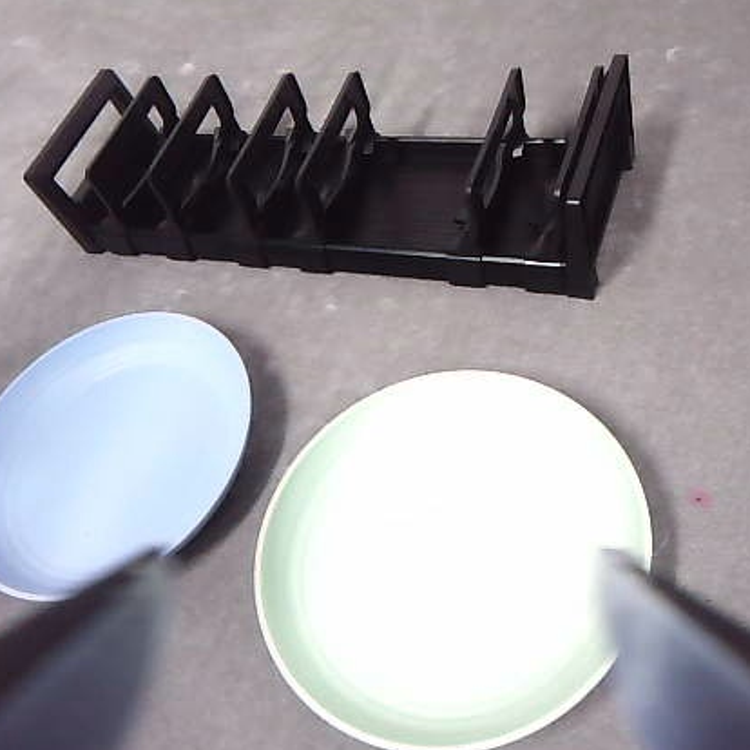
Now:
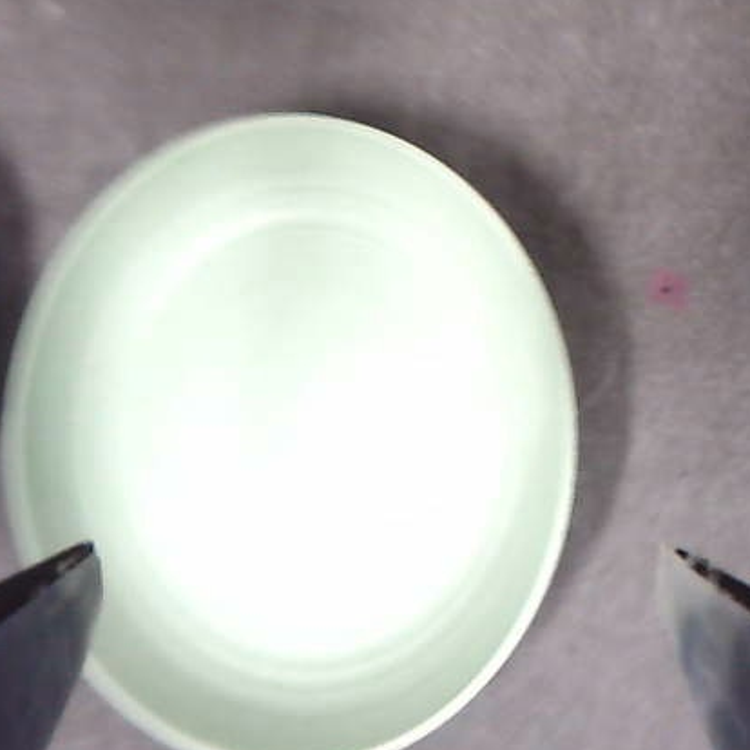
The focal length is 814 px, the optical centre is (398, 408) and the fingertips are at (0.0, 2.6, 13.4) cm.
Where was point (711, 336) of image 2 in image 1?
[725, 526]
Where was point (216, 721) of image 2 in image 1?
[346, 714]
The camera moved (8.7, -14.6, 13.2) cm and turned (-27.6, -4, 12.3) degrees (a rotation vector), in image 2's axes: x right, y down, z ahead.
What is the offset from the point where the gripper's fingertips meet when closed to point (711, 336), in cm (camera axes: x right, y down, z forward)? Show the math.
Same point in image 1: (725, 526)
Lens distortion: small
Without the rotation = (725, 526) rotated by (27.6, 4, -12.3) degrees = (795, 32)
Parallax in y = 32 − 336 = -304 px
Pixels from centre = 32 − 408 = -376 px
Depth = (focal length × move down − pixels from centre × move ahead) ÷ parallax = (814 × (-14.6) − (-376) × 13.2) ÷ (-304) = (-11884.4 − (-4963.2)) ÷ (-304) = -6921.2 ÷ (-304) = 22.8 cm
Right of the camera = (x − centre x) × depth ÷ focal length = (711 − 398) × 22.8 ÷ 814 = 8.8 cm
Down from the camera = (y − centre y) × depth ÷ focal length = (336 − 408) × 22.8 ÷ 814 = -2.0 cm
From the fingertips = (right, down, depth) − fingertips = (8.8, -2.0, 22.8) − (0.0, 2.6, 13.4) = (8.8, -4.6, 9.4) cm
Would closing now pinch that exact spot? no
